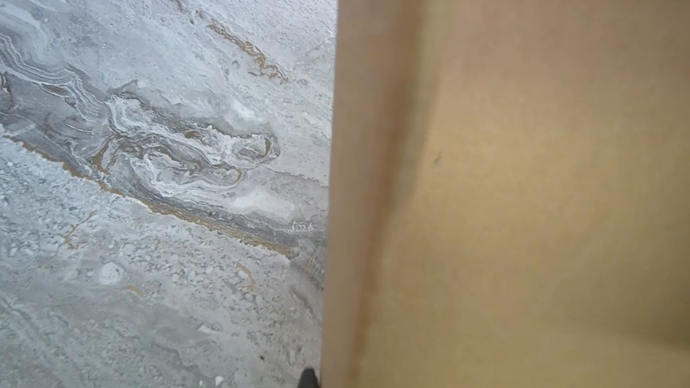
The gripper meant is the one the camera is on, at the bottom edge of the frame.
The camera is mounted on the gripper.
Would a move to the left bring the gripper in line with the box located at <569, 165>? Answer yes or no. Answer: no
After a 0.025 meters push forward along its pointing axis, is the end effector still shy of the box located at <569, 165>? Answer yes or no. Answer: yes
